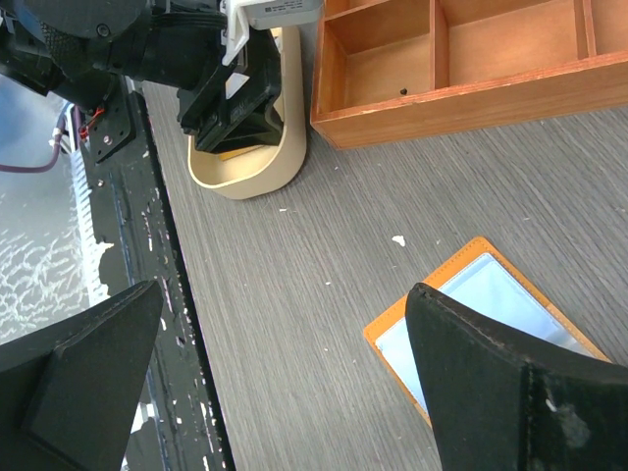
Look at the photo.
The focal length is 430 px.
Camera distance of the spot at (502, 274)?
a: 14 centimetres
b: 27 centimetres
c: 7 centimetres
d: 50 centimetres
b
What is the distance between the spot at (502, 274) and the spot at (174, 402), measured point to point?
a: 64 centimetres
b: 43 centimetres
c: 29 centimetres
c
How far is it from the spot at (552, 363) over to the spot at (349, 379)?
a: 24 centimetres
b: 14 centimetres
a
Which is closer to the camera if you compare the spot at (241, 413) and the spot at (587, 280)?
a: the spot at (241, 413)
b: the spot at (587, 280)
b
I need to know which of the spot at (174, 402) and the spot at (552, 363) is farther from the camera.
a: the spot at (174, 402)
b: the spot at (552, 363)
a
How far does the spot at (349, 379) lie from the point of view of this shot?
a: 17 centimetres
b: 30 centimetres
b
what is distance between the spot at (587, 280) and the spot at (585, 136)
a: 30 centimetres
b: 14 centimetres
c: 9 centimetres
d: 20 centimetres
c
Find the depth of the spot at (585, 136).
a: 27 centimetres
b: 15 centimetres
a
